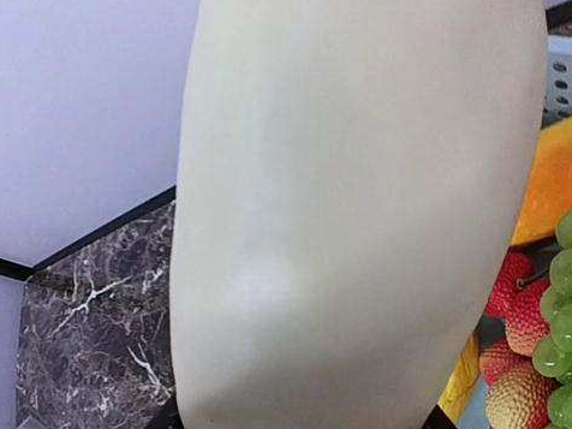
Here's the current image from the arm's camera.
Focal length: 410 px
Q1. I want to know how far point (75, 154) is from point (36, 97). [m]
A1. 0.102 m

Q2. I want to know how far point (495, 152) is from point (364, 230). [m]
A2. 0.021 m

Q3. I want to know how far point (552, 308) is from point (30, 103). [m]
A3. 0.459 m

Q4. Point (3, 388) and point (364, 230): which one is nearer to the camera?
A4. point (364, 230)

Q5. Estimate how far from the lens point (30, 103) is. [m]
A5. 0.361 m

